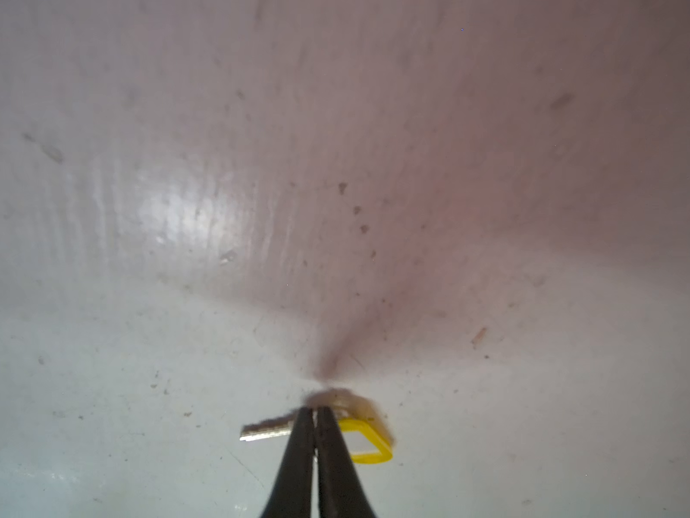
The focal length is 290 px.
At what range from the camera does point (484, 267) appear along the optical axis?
8.1 centimetres

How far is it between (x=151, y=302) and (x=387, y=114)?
0.077m

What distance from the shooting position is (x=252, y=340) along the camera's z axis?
91 mm

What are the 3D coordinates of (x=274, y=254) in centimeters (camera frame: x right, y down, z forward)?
(-1.9, -0.1, 7.3)

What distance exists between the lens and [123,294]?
7.6 cm

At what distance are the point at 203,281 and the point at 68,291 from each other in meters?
0.039

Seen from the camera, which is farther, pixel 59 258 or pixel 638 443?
pixel 638 443

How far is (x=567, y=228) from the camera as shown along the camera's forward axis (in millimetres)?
77

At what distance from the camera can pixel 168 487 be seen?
154mm

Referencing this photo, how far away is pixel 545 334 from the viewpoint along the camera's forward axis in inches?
3.87

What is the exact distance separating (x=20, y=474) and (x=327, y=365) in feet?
0.626

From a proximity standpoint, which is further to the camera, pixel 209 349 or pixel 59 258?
pixel 209 349

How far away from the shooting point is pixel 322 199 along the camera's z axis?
6.6 centimetres

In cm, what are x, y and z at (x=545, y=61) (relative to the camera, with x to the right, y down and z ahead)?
(3.5, -3.3, 5.6)

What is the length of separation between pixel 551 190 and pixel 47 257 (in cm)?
12.4

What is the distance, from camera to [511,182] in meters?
0.068

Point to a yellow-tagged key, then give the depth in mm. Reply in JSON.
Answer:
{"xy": [268, 432], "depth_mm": 124}
